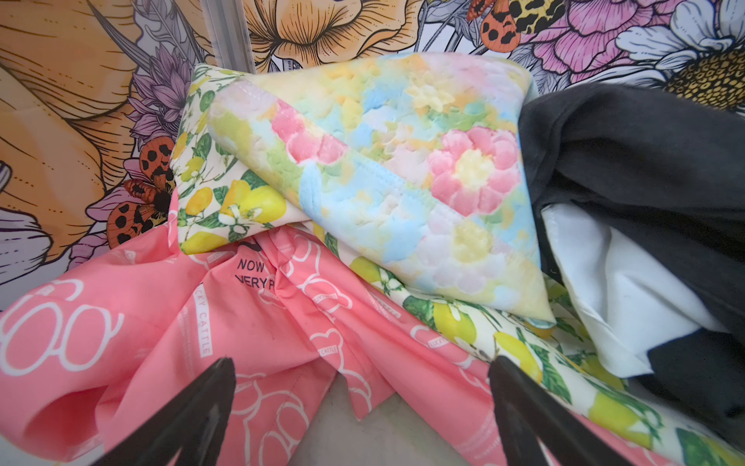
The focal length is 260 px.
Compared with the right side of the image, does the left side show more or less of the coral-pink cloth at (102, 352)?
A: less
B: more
B
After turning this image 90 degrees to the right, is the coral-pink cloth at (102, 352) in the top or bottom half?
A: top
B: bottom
A
